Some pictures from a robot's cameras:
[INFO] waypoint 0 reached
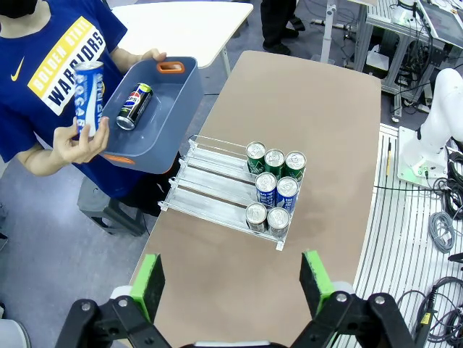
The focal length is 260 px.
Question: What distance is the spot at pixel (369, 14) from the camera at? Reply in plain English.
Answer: It's roughly 130.8 cm from the lens.

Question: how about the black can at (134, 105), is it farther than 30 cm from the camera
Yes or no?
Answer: yes

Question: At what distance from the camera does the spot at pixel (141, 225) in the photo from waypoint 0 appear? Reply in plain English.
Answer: Looks like 168.0 cm.

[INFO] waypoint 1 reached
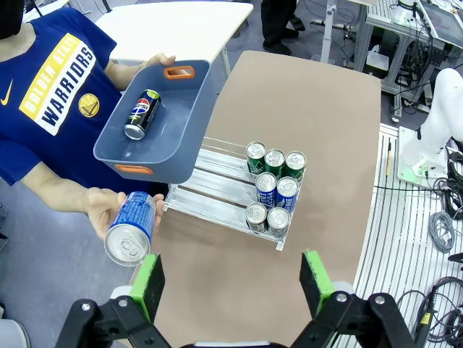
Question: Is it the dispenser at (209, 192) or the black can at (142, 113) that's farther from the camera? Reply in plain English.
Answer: The farther one is the dispenser.

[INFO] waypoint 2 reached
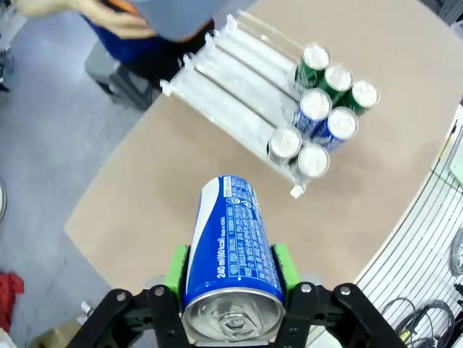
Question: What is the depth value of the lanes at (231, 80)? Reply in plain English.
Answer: Roughly 55.0 cm from the viewpoint.

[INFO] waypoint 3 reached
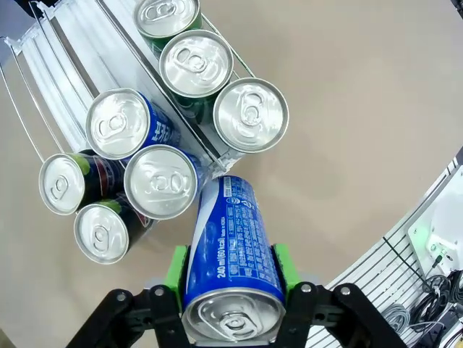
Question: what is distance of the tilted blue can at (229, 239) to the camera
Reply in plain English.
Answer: 12.7 cm from the camera.

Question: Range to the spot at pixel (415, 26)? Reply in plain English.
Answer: 31.3 cm or so.

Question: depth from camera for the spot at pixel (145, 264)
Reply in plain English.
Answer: 32.6 cm, roughly.

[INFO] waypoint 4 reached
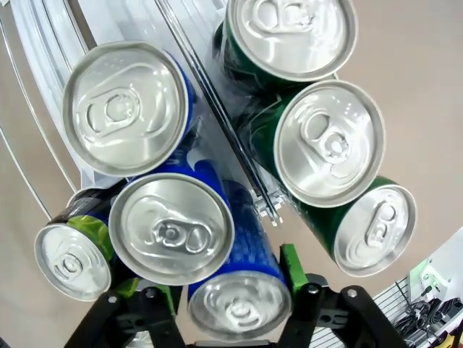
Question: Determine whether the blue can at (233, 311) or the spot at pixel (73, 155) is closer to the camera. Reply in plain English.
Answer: That's the blue can at (233, 311).

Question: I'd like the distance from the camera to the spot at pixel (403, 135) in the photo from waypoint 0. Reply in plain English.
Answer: 90.0 cm.

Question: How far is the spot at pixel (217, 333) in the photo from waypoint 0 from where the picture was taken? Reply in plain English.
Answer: About 60.4 cm from the camera.

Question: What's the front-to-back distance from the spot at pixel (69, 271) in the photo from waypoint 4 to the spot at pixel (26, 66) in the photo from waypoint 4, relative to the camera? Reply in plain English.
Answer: My estimate is 6.9 cm.

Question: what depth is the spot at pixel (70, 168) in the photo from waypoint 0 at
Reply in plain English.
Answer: About 204.1 cm.

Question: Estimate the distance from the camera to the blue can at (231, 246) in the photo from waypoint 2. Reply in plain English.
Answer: Around 12.2 cm.

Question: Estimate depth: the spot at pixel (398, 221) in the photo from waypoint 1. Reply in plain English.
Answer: The spot at pixel (398, 221) in the photo from waypoint 1 sits about 78.0 cm away.

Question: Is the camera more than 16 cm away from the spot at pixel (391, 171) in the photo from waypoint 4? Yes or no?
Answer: yes

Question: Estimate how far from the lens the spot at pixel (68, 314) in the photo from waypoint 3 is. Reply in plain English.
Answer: The spot at pixel (68, 314) in the photo from waypoint 3 sits about 32.8 cm away.

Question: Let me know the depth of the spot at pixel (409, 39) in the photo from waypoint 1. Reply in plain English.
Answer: The camera is 129.3 cm from the spot at pixel (409, 39) in the photo from waypoint 1.

